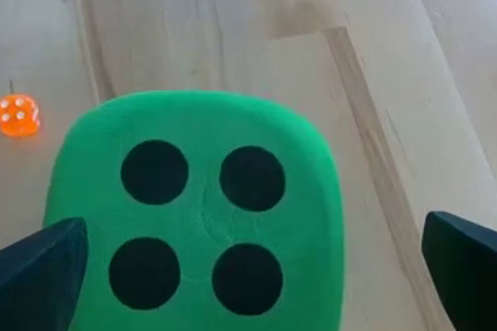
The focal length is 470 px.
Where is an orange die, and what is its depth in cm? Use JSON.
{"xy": [19, 112], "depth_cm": 19.1}
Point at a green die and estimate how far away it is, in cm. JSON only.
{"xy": [194, 172], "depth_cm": 12.1}
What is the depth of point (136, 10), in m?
0.224
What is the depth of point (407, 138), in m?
0.214
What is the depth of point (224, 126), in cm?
12.5
